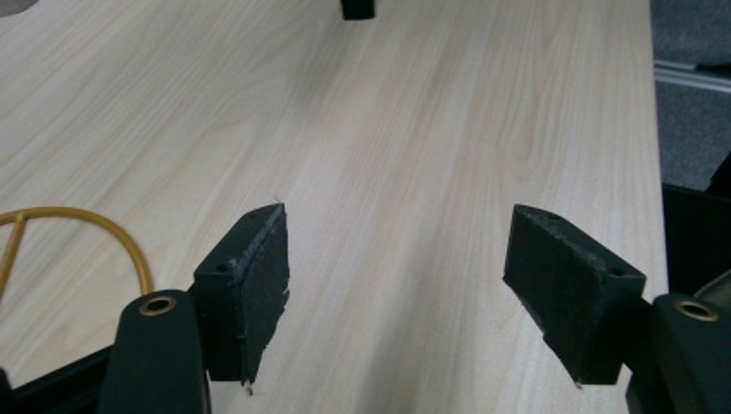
[request] Looking at this photo, what's the depth of the spot at 54,88? Tell me briefly.
[reply] Roughly 10.4 inches.
[request] Which has more distance from the camera: the spot at 119,78 or the spot at 269,173? Tell me briefly.
[reply] It would be the spot at 119,78.
[request] Of the two, the spot at 683,54 and the spot at 187,171, which one is farther back? Tell me briefly.
[reply] The spot at 683,54 is farther.
[request] Let me know whether the spot at 297,126 is farther from the camera than 16 inches.
[reply] no
[request] What depth does the camera see the spot at 154,230 at? Tell me briefly.
[reply] Looks like 7.9 inches.
[request] From the spot at 269,173, how far is the spot at 54,88? Tell me briefly.
[reply] It's about 7.3 inches.
